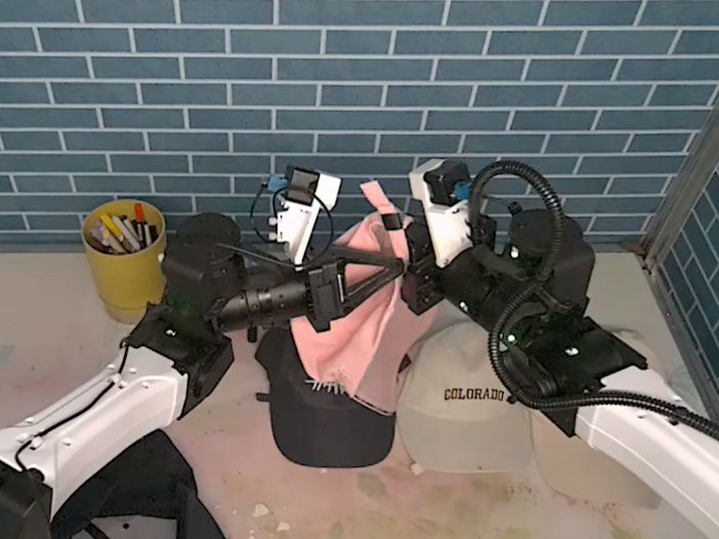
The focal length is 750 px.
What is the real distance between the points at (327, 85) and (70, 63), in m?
0.348
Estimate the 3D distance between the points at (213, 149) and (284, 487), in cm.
50.0
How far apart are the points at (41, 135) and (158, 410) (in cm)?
64.0
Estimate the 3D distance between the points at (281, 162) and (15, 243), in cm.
47.5
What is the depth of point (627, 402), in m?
0.547
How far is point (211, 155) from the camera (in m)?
1.137
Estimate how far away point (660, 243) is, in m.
1.243
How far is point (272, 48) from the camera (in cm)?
99.5
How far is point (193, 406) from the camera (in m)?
0.676
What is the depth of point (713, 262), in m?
1.125
